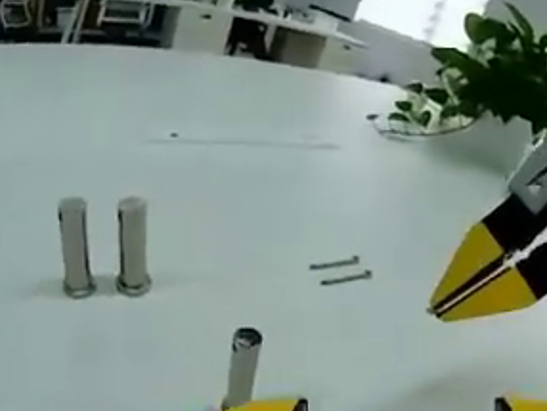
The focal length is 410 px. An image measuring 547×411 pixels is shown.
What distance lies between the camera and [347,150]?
2.039 feet

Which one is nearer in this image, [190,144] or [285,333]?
[285,333]

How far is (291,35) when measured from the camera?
11.917ft

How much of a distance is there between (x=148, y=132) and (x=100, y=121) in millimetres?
78

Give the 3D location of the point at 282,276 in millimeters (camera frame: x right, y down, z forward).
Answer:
(6, 56, 322)

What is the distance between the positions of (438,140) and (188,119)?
0.549 meters

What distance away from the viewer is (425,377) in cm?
24.8

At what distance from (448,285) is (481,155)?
2.307 feet

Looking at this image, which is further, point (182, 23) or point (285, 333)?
point (182, 23)

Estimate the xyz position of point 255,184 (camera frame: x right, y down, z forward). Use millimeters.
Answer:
(-21, -23, 450)

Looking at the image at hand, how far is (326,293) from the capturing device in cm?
31.3

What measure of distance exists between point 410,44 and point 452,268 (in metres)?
3.575

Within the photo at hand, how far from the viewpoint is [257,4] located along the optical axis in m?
3.325

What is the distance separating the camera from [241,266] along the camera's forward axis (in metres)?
0.322

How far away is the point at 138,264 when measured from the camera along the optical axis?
26.3 cm

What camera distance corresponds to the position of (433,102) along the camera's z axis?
762 millimetres

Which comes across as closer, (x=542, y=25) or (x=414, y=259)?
(x=414, y=259)

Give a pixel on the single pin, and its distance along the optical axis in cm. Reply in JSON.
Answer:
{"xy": [243, 366], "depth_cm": 18.1}
